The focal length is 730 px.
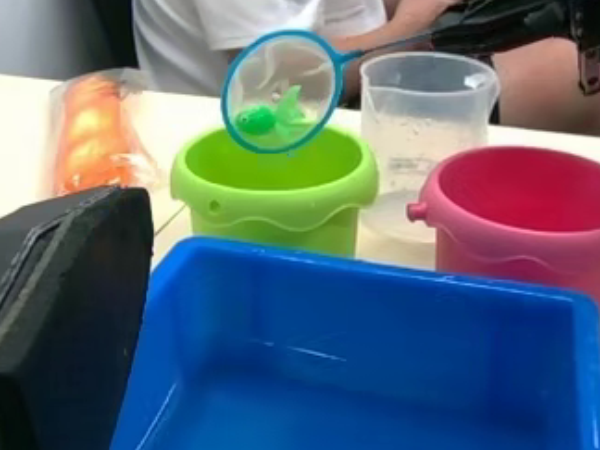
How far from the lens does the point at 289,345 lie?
34.3 cm

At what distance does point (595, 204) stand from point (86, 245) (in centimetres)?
32.6

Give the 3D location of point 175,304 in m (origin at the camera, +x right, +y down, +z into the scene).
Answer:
(-0.054, 0.035, 0.319)

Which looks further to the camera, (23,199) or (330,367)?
(23,199)

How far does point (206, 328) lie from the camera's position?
34.4 cm

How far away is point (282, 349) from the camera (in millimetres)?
345

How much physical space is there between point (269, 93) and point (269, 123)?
16 mm

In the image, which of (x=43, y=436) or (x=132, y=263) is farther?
(x=132, y=263)

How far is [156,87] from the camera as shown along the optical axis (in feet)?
3.21

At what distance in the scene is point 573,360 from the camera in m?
0.27

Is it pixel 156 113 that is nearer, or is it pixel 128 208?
pixel 128 208

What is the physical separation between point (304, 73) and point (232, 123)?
4.7cm

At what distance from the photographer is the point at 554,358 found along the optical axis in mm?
296

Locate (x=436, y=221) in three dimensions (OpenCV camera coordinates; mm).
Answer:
(67, -2, 354)

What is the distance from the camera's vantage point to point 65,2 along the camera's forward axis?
37.64 inches

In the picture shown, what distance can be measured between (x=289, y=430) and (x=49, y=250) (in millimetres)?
268

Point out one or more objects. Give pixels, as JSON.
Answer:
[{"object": "clear cup", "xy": [425, 123]}]

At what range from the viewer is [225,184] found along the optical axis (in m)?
0.42
